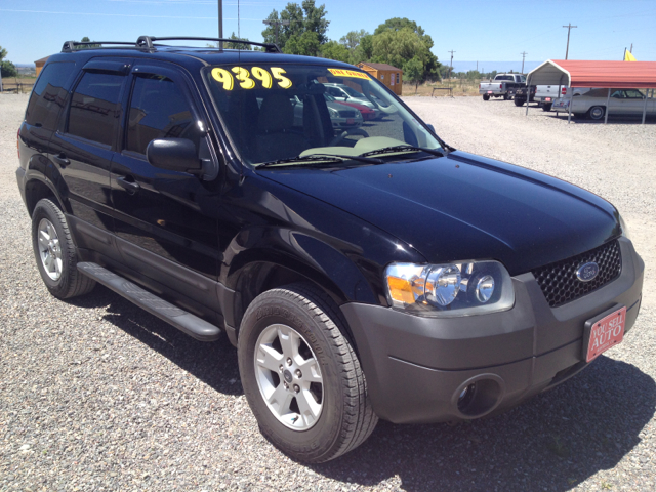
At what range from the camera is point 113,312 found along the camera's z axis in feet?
15.1

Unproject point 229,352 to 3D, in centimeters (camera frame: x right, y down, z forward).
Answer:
(-70, 75, 397)

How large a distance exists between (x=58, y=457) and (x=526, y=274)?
2.39 meters

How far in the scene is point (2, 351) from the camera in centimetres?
390

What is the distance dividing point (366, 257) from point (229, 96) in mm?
1456

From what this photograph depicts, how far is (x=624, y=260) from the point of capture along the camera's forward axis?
291cm

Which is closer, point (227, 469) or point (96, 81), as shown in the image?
point (227, 469)

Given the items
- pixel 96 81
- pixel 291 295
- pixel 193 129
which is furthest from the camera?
pixel 96 81

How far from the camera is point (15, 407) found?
322 centimetres

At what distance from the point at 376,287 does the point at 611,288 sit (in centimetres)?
125

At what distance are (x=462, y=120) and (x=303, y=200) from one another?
70.9 feet

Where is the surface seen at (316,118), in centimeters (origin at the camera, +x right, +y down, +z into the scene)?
(-8, -82, 362)

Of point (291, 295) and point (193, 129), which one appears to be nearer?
point (291, 295)

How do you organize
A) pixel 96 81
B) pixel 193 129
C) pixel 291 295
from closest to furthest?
1. pixel 291 295
2. pixel 193 129
3. pixel 96 81

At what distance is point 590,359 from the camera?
8.43 ft

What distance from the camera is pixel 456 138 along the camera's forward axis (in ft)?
54.7

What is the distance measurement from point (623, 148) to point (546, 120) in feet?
29.9

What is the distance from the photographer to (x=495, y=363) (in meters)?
2.24

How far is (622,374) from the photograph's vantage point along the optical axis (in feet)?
11.8

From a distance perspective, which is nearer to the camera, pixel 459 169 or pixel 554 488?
pixel 554 488

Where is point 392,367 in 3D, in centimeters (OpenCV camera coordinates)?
(26, 49, 227)

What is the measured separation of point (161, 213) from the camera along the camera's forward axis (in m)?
3.33

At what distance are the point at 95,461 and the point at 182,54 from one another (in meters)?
2.38
